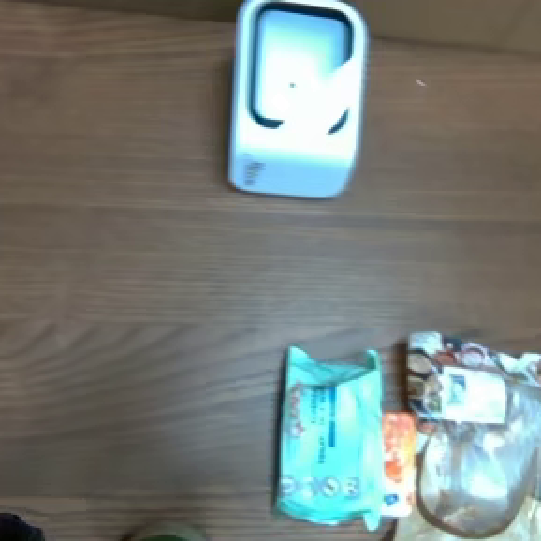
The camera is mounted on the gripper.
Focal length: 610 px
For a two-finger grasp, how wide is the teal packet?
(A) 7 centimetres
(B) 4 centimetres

(A) 7 centimetres

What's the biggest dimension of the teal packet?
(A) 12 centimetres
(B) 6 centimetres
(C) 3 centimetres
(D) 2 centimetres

(A) 12 centimetres

